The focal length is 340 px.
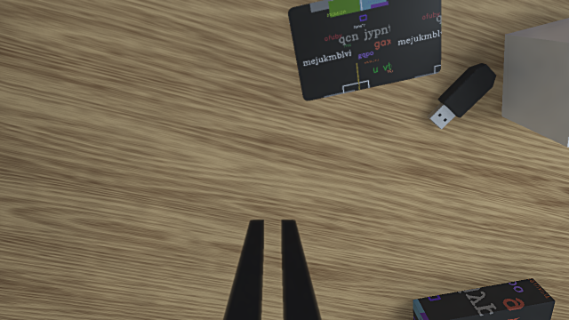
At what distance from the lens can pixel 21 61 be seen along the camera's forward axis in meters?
0.19

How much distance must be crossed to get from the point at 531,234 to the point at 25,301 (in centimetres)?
40.2

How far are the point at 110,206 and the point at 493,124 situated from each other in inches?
10.47

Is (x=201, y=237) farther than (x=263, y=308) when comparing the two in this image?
No

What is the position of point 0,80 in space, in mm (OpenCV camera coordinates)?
(-162, -45, 192)

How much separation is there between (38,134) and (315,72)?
0.17 meters

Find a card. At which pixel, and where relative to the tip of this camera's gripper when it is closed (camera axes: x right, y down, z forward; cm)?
(364, 44), offset (5.1, -9.2, 7.9)

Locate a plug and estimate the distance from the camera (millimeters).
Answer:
[463, 94], 204 millimeters

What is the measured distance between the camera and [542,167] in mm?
241

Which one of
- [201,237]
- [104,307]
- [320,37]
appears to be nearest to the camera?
[320,37]

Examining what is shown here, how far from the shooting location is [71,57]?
0.19m

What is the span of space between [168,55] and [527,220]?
11.25 inches

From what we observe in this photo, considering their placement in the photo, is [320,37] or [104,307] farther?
[104,307]

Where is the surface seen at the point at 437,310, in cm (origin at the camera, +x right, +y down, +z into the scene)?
(12.6, 12.4, 27.5)

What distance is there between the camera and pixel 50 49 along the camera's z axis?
0.19 m

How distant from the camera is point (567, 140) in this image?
173mm

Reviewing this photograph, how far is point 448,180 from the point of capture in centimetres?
24.0

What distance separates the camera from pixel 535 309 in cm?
26.7

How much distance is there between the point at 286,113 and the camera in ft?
0.69
